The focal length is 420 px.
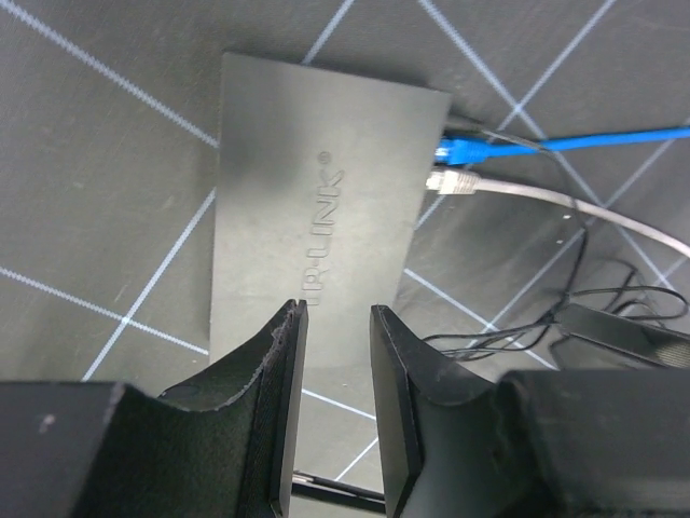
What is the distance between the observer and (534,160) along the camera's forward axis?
0.806ft

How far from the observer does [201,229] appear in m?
0.21

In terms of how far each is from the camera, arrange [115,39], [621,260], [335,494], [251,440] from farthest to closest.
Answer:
[335,494]
[621,260]
[115,39]
[251,440]

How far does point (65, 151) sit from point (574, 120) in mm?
261

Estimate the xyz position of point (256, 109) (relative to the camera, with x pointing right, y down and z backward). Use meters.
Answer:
(-0.036, -0.061, -0.170)

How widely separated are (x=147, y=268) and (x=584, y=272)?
28.7 centimetres

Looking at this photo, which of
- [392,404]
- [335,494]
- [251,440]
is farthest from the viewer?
[335,494]

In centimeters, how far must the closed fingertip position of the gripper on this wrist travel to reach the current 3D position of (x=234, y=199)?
7.4

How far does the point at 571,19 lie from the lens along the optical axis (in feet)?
0.69

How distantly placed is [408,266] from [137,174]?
15.5cm

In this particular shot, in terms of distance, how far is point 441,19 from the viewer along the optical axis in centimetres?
19.6

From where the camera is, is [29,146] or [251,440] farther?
[29,146]

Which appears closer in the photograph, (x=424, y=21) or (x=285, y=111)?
(x=285, y=111)

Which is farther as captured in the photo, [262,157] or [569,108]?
[569,108]

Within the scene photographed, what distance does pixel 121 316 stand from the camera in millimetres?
226

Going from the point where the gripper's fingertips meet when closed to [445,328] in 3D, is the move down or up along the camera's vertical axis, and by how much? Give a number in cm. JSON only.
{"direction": "down", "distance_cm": 2.8}

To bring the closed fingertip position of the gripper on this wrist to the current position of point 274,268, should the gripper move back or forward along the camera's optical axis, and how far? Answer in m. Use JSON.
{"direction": "forward", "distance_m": 0.058}

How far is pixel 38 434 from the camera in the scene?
31mm

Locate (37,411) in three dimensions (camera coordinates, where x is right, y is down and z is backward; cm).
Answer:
(-2.4, 1.2, -3.2)

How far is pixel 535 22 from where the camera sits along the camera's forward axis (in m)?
0.21

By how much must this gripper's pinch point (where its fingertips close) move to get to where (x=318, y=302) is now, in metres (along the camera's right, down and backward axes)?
(-0.011, 0.004, -0.074)

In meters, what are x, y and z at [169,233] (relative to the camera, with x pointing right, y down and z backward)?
(-0.088, -0.014, -0.211)

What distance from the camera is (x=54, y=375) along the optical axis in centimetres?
23.3

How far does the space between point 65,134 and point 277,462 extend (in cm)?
16.9

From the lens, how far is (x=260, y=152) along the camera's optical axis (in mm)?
179

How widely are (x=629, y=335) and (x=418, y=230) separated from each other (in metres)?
0.12

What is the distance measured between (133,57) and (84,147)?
44mm
